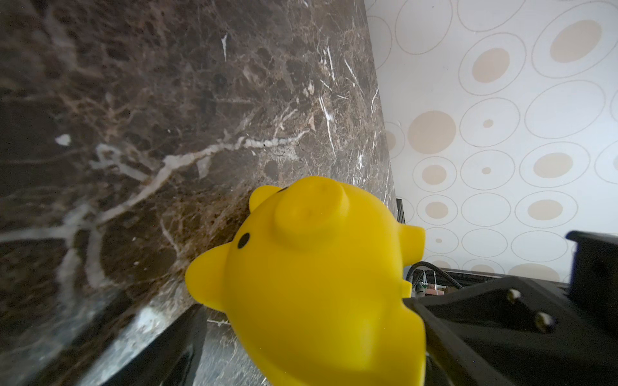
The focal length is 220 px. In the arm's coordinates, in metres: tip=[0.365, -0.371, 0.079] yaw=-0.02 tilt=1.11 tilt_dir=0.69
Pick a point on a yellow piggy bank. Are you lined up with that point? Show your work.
Yellow piggy bank: at (317, 284)
Spot straight below the gripper: (306, 315)
Error right in the picture ≈ -0.014 m, after correcting for the viewing angle (in raw pixels, the point is right of the landing spot)
Error up in the picture ≈ 0.017 m
Picture right, in the arm's axes = (cos(yaw), sin(yaw)) = (cos(-0.02), sin(-0.02)) = (1.000, -0.020)
Picture up, in the arm's axes = (-sin(yaw), cos(yaw)) = (0.020, 1.000)
Move = error right * picture right + error up * picture up = -0.014 * (1.000, -0.020) + 0.017 * (0.020, 1.000) = (-0.014, 0.017) m
Target = tip + move = (0.365, -0.371) + (-0.014, 0.017) = (0.351, -0.354) m
Length of the move = sqrt((-0.014)^2 + 0.017^2) = 0.022 m
Lined up (within 0.02 m)? 0.022 >= 0.02, so no
